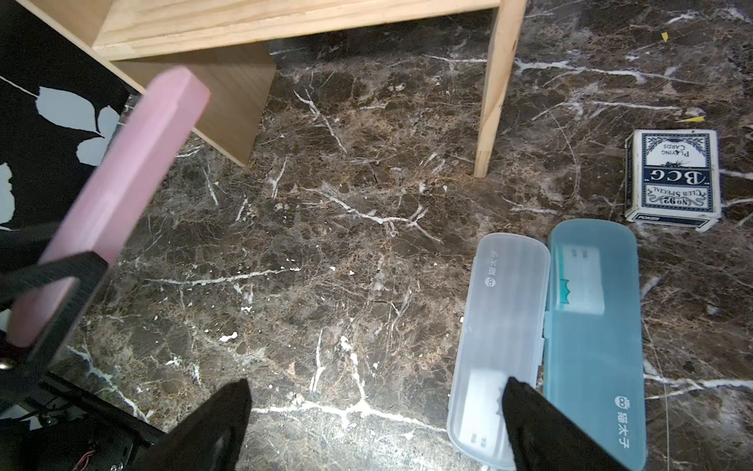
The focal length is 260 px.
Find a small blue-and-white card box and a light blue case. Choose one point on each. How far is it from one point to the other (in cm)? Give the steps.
Small blue-and-white card box: pixel (673, 193), depth ~ 26.5 cm
Light blue case: pixel (592, 319), depth ~ 26.0 cm
Offset in the image plane ~ 14.5 cm
Depth offset = 26.5 - 26.0 = 0.5 cm
Distance = sqrt(offset in the image plane**2 + depth offset**2) = sqrt(14.5**2 + 0.5**2) = 14.5 cm
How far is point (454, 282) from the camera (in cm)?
32.1
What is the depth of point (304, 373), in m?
0.34
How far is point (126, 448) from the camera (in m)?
0.38
